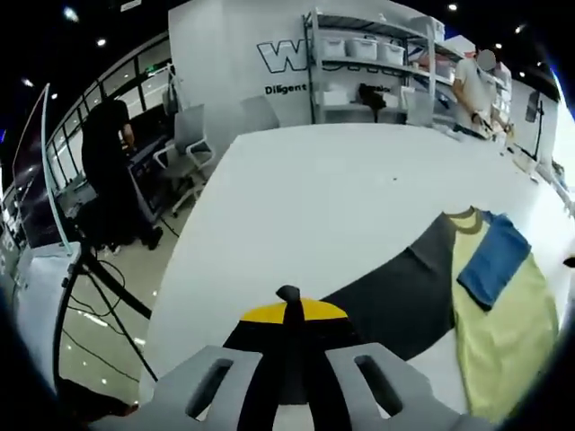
Operator: From this vantage point, how far off is the surface at [304, 192]?
1) 187 mm
2) 408 mm
Robot: 2
Operator: Give me the range from the camera to the surface at [267, 287].
1) 632 mm
2) 240 mm
3) 389 mm
Robot: 2
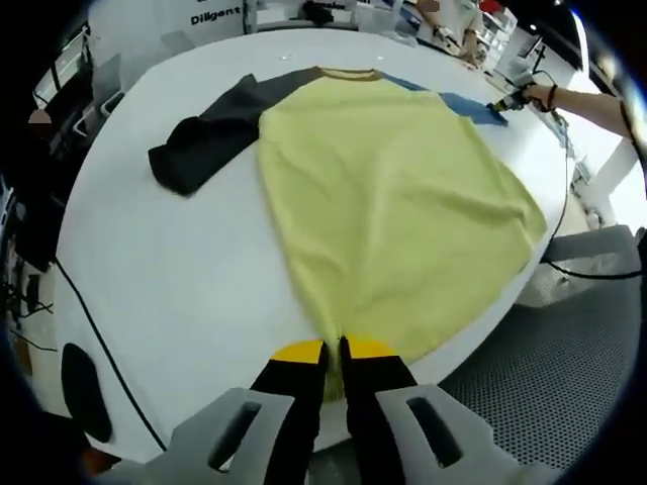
Operator: From this vantage point, how far off is the surface at [260, 230]?
1) 102 mm
2) 69 mm
3) 152 mm
4) 46 mm
Robot: 3
Operator: Give me the range from the camera to the surface at [171, 135].
1) 154 mm
2) 589 mm
3) 302 mm
4) 1151 mm
Robot: 1
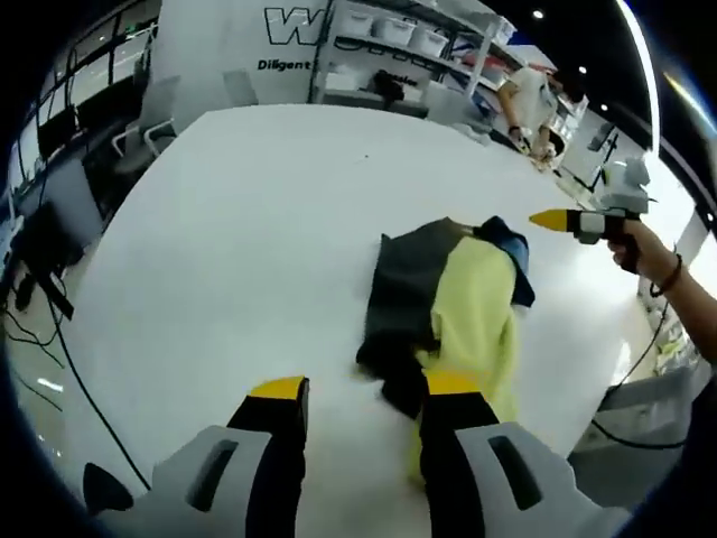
Operator: From this vantage point, how far off is the surface at [343, 223]?
1) 293 mm
2) 621 mm
Robot: 1
Operator: Give me the range from the camera to the surface at [189, 270].
1) 341 mm
2) 200 mm
Robot: 2
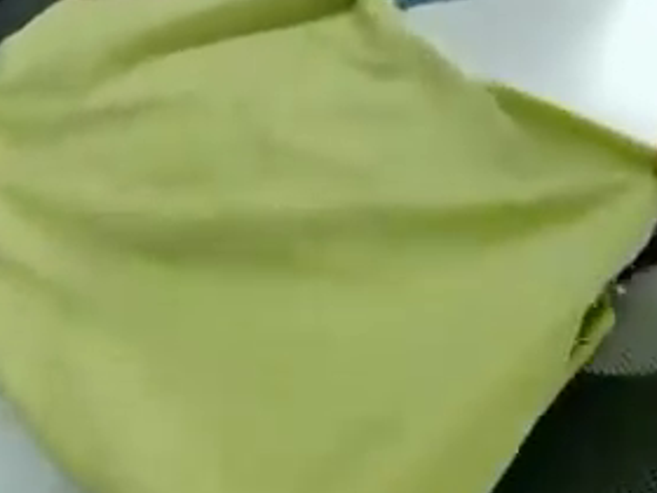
Operator: From this vantage point, how far off is the surface at [12, 62]?
1) 232 mm
2) 139 mm
Robot: 1
Operator: Give me the range from the camera to the surface at [280, 69].
1) 2250 mm
2) 268 mm
3) 1107 mm
4) 544 mm
Robot: 2
